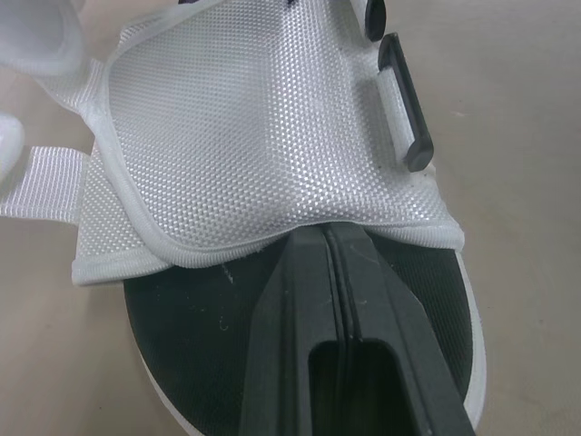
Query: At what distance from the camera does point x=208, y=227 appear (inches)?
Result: 3.9
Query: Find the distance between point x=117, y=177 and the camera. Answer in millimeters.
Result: 119
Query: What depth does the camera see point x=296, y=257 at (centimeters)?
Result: 7.2
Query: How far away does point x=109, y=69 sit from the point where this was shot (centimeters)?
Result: 14.1
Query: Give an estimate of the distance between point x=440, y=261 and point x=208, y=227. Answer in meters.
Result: 0.064
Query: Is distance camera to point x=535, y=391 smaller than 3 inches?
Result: no
